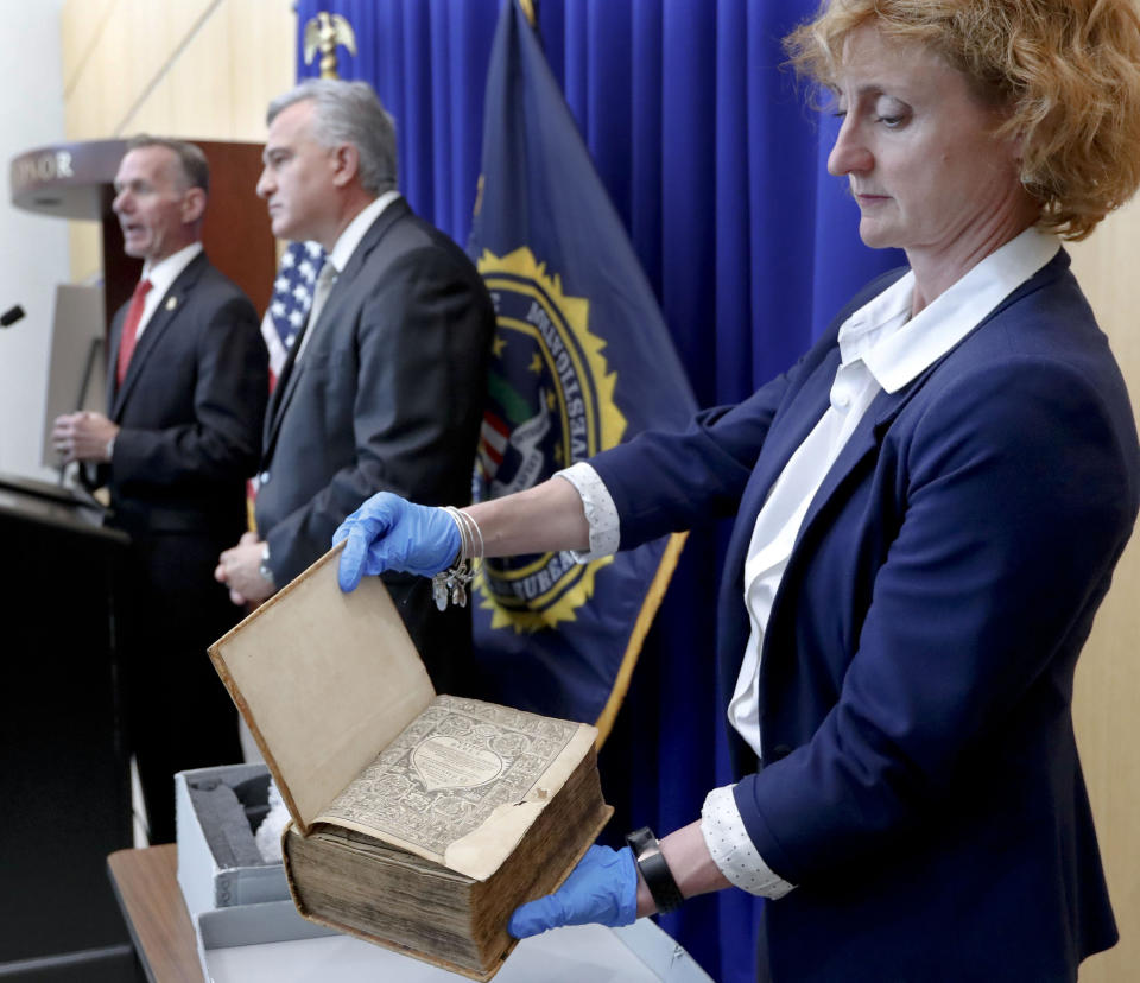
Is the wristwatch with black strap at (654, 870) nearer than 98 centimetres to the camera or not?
Nope.
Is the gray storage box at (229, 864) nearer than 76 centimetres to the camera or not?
Nope.
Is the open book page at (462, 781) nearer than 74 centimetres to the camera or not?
Nope.
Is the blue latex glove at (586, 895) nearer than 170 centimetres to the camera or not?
Yep.
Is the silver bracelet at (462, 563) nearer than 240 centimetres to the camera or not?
Yep.
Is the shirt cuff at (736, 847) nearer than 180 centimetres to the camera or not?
Yep.
